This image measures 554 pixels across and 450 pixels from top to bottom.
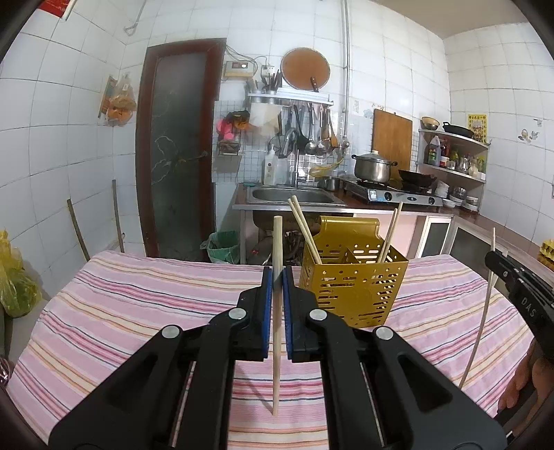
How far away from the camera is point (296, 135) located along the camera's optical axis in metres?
1.30

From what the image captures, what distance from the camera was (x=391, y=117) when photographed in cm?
145.8

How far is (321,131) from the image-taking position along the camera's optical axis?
1.40 meters

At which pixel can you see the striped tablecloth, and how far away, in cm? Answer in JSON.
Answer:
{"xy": [138, 311], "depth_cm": 28.1}

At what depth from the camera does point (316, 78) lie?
130.2cm

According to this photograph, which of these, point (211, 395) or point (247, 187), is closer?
point (211, 395)

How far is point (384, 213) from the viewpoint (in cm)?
107.6

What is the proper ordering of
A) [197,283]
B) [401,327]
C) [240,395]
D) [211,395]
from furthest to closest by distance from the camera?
[197,283], [401,327], [240,395], [211,395]

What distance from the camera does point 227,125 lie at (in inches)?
52.23

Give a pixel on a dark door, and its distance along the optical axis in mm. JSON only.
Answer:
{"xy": [176, 149], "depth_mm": 1388}

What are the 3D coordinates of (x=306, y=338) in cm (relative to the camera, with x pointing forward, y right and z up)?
(6.7, 1.0, -4.2)

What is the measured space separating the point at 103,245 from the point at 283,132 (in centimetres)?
158.3

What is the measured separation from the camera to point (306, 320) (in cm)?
7.4

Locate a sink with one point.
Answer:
(288, 193)

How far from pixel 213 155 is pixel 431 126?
188.7 centimetres

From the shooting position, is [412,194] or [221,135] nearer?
[412,194]

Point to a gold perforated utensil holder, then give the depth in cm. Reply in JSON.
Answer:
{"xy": [353, 287], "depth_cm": 27.4}

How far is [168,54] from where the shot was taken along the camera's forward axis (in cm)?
110.2

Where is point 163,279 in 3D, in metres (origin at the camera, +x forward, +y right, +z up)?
(0.375, -0.228, -0.118)

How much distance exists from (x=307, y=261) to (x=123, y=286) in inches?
13.80

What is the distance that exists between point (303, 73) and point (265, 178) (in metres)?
0.84

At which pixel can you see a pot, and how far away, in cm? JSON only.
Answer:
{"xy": [372, 168], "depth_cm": 118.6}
